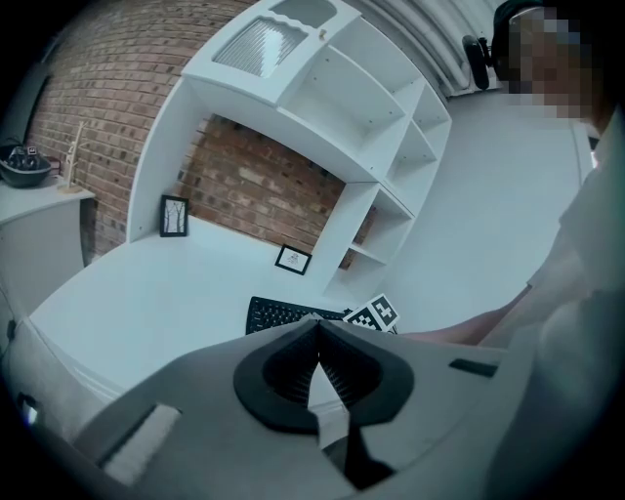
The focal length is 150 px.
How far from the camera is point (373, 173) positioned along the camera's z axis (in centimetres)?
46.4

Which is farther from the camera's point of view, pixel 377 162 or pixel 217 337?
pixel 377 162

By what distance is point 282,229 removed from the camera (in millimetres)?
748

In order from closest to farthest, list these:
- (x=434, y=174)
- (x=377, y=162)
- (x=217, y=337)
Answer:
(x=217, y=337) → (x=377, y=162) → (x=434, y=174)

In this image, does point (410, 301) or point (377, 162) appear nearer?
point (377, 162)

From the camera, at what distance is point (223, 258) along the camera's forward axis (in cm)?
51.5

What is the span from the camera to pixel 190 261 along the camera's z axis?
394mm

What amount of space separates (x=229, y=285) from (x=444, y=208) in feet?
4.035

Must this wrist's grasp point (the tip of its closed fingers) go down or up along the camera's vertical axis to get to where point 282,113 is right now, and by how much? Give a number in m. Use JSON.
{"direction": "up", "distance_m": 0.416}

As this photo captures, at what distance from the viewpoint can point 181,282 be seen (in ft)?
0.984

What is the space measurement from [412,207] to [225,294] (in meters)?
0.782

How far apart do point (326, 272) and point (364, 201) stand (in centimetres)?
31.9

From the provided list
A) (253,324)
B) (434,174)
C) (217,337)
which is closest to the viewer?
(217,337)

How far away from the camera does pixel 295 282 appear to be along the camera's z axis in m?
0.629

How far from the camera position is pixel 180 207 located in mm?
454

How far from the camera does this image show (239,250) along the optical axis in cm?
62.4

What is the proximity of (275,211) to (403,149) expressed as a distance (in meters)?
0.750

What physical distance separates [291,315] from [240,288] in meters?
0.177

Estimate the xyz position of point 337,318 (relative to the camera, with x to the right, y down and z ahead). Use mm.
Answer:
(73, 241, 474)

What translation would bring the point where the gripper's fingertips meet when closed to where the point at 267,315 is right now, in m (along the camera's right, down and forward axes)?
(-0.132, 0.118, 0.236)

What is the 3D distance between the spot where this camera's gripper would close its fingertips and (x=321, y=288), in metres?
0.493

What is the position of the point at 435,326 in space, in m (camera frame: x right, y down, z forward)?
(0.670, 0.442, 0.641)

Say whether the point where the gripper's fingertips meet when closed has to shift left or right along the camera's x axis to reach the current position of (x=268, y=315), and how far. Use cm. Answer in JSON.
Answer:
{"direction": "left", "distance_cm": 13.0}

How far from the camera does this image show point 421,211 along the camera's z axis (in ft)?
3.031

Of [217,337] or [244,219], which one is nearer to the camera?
[217,337]

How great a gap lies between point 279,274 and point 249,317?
0.313m

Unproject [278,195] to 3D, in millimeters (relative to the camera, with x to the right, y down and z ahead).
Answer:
(-180, -256, 680)
